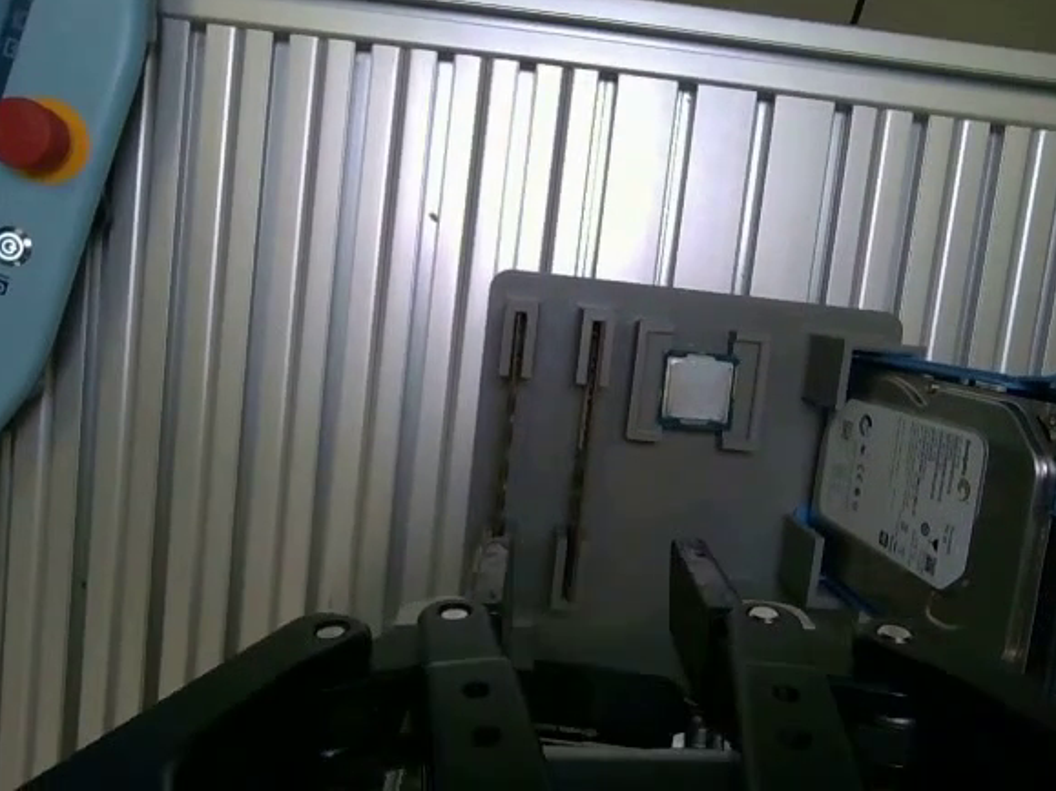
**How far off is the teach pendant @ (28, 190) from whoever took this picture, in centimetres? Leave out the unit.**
31.4

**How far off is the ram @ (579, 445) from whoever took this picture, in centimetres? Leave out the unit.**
35.3

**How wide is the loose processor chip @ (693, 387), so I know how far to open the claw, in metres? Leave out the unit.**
0.035

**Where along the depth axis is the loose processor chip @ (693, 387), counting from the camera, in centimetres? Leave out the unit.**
34.5

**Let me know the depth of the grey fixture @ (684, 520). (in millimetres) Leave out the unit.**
362

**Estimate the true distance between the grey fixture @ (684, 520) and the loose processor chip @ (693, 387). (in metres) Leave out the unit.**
0.070

